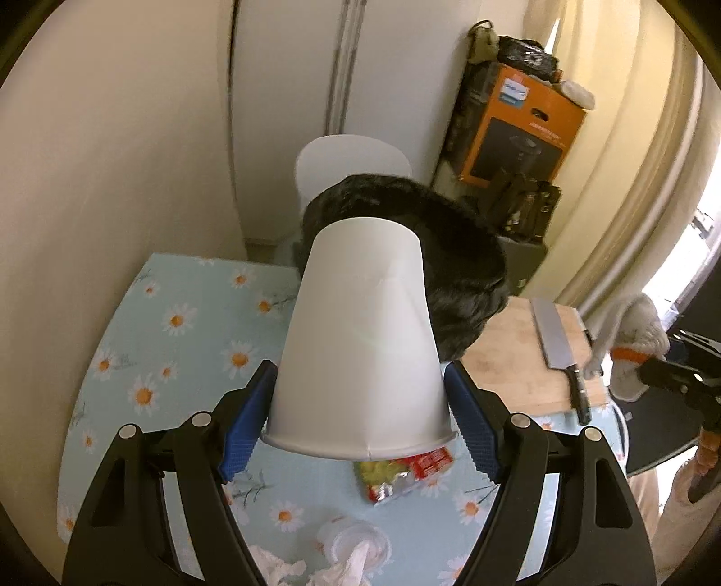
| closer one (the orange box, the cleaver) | the cleaver |
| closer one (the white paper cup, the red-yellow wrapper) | the white paper cup |
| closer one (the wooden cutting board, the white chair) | the wooden cutting board |
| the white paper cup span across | 0.057 metres |
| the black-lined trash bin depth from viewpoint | 0.399 metres |
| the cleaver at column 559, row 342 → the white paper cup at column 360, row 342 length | 0.526 metres |
